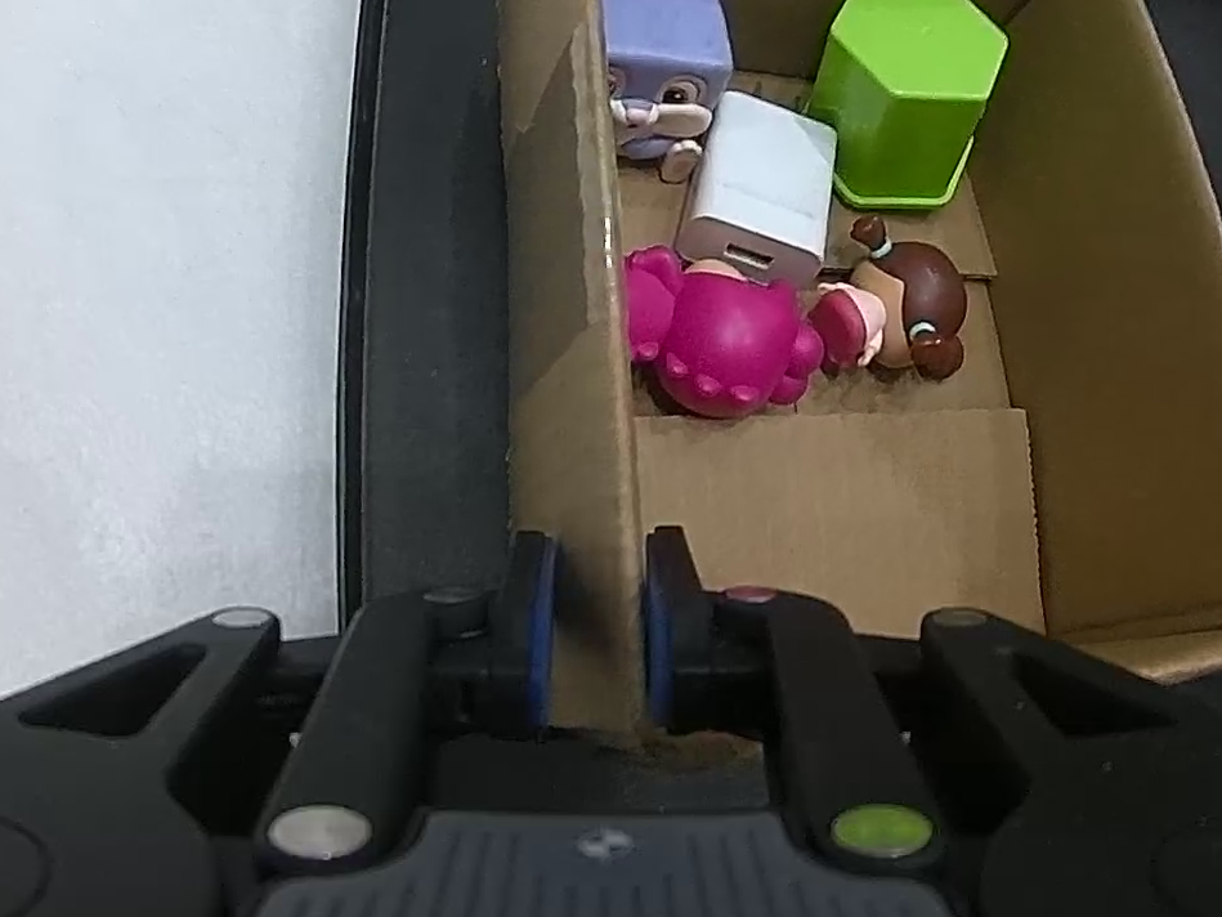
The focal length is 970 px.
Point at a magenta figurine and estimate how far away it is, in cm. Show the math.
Pixel: (723, 339)
Edges: (693, 414), (734, 269)
Size in the image = sqrt((734 - 693)**2 + (414 - 269)**2) = 151 px
Real size ~ 3.7 cm
Depth = focal length * real size / size in the image = 970 * 3.7 / 151 = 23.8 cm
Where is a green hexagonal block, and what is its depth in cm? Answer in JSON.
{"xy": [908, 71], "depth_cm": 24.1}
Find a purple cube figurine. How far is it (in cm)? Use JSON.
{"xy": [665, 19], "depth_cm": 23.7}
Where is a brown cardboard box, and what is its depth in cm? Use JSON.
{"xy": [1087, 484], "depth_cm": 23.5}
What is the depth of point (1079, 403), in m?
0.24
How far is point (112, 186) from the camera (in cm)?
24.6
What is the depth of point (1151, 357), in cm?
21.4
